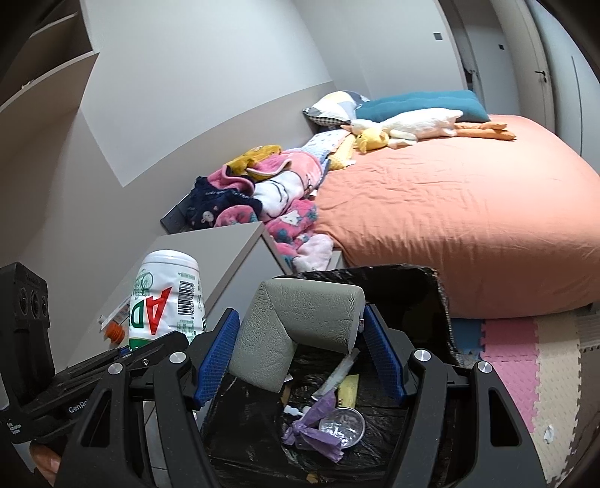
Prompt: Given the bottle at pixel (165,297) and the surface at (162,246), return the one closer to the camera.
A) the bottle at pixel (165,297)
B) the surface at (162,246)
Response: A)

Prompt: Tell me the distance from the viewpoint to the surface at (266,428).
A) 33.7 centimetres
B) 18.8 centimetres
Response: A)

Prompt: distance the bottle at pixel (165,297) and the surface at (162,246)
A) 53.6 centimetres
B) 16.9 centimetres
C) 30.1 centimetres
Response: A)

